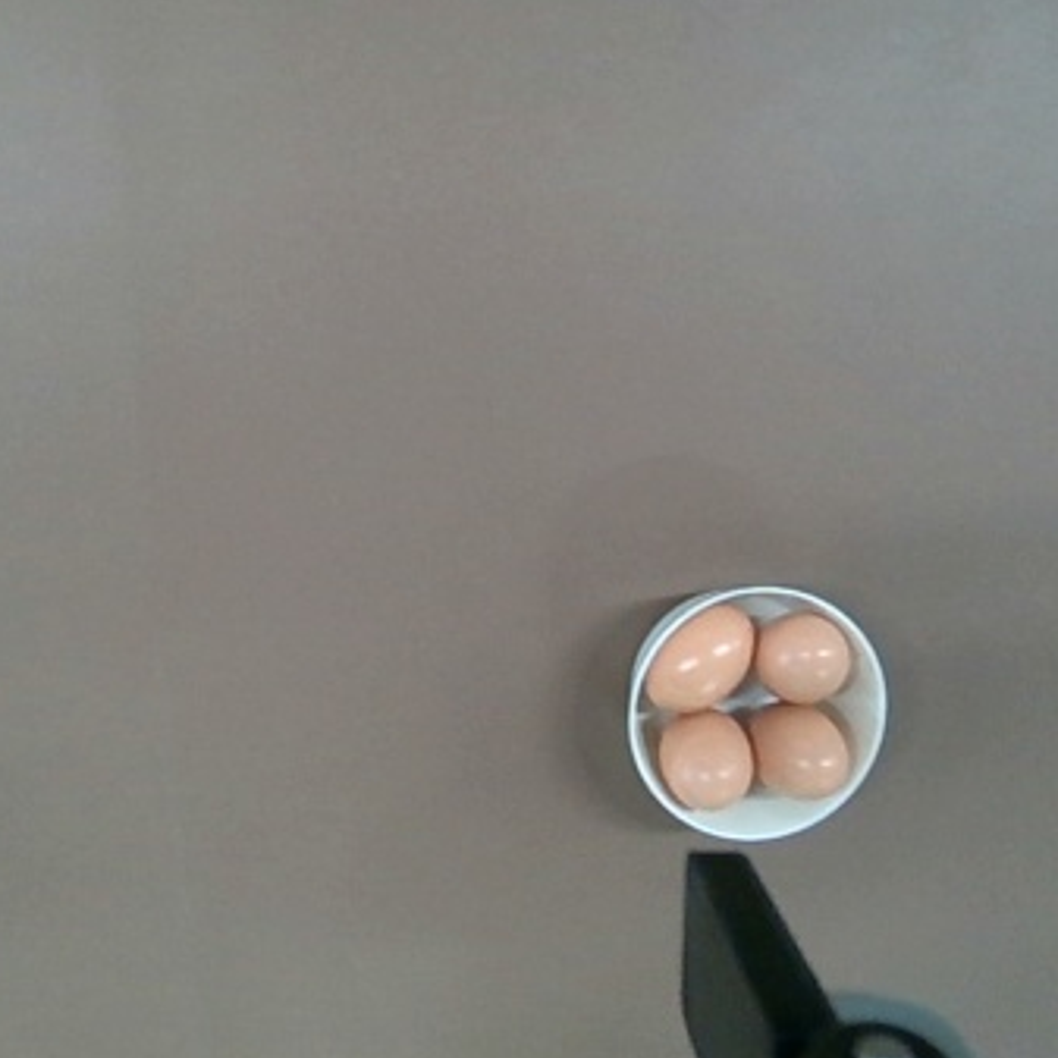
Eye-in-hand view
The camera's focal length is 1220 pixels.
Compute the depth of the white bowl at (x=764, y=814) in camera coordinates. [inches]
21.9
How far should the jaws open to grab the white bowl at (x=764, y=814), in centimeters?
11.7
